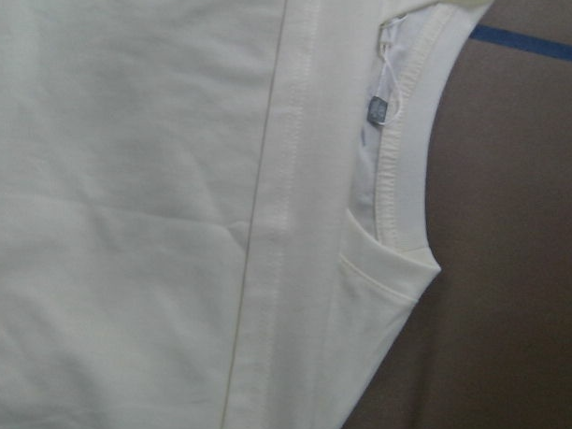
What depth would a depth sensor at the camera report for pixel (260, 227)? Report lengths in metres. Looks like 0.247 m.
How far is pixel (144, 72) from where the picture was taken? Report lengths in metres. Pixel (144, 72) sits about 0.256 m away.
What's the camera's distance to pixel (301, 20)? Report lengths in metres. It's roughly 0.256 m from the lens.
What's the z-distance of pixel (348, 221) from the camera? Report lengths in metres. Maybe 0.245 m.
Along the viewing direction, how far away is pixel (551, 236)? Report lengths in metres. 0.246 m, roughly.
